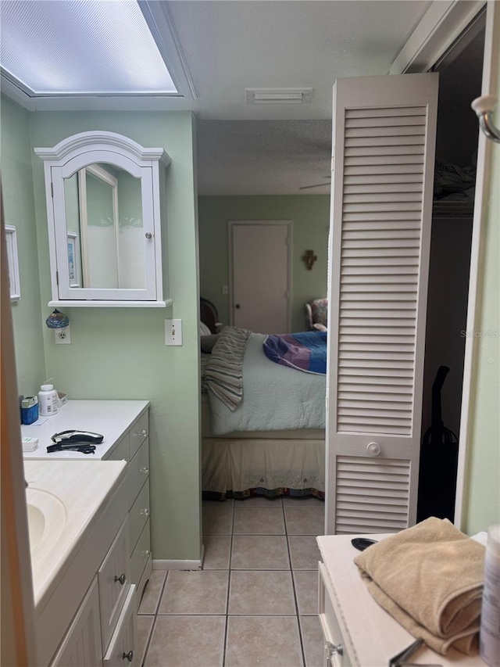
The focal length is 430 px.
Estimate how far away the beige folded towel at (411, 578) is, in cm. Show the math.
Opposite edges: (438, 518), (439, 654)
Real span: about 24.7 cm
Span in pixels = sqrt((439 - 438)^2 + (654 - 518)^2) = 136 px
Distance = focal length * real span / span in pixels = 430 * 24.7 / 136 = 78.1 cm
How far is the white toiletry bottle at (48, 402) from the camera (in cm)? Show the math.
Opposite edges: (46, 384), (49, 416)
Real span: about 14.1 cm
Span in pixels = sqrt((49 - 46)^2 + (416 - 384)^2) = 32 px
Distance = focal length * real span / span in pixels = 430 * 14.1 / 32 = 189.5 cm
